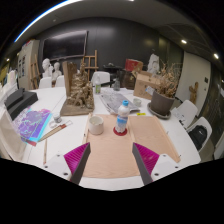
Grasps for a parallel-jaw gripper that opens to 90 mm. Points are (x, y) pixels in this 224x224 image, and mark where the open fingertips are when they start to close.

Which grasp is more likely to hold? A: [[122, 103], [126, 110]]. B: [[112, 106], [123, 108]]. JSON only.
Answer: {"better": "A", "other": "misses"}

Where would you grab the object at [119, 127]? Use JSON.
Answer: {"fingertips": [[119, 105], [129, 107]]}

